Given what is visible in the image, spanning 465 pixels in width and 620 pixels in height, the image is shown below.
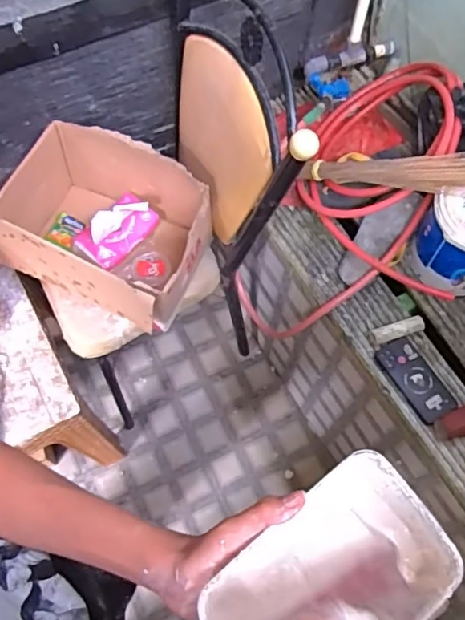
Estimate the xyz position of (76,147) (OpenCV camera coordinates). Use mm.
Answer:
(-320, -326, 1185)

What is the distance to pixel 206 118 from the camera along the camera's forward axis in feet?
3.49

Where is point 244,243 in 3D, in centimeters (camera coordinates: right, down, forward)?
(2.4, -12.7, 115.8)

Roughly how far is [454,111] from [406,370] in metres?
0.52

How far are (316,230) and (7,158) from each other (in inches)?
25.80

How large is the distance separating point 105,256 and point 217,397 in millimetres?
650

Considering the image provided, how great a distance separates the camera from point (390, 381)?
1085 mm

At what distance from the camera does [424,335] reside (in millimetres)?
1139

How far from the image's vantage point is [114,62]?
1109mm

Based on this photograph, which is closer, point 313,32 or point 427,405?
point 427,405

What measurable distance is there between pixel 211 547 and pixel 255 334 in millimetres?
1376

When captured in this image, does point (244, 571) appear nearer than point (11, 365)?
Yes

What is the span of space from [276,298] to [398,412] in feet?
1.36

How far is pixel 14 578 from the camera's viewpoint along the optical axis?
1.411 ft

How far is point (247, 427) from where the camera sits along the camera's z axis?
5.265ft

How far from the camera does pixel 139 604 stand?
141.2 cm

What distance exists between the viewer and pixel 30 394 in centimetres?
112.9

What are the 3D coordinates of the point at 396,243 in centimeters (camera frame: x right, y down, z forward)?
(33.2, -12.7, 116.1)

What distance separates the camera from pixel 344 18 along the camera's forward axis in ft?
4.35

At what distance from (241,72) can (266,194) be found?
195mm

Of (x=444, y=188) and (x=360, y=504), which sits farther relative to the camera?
(x=444, y=188)

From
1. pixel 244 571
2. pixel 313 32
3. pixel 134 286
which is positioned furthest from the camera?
pixel 313 32

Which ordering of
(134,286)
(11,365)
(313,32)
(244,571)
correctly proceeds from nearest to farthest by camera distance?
(244,571)
(134,286)
(11,365)
(313,32)
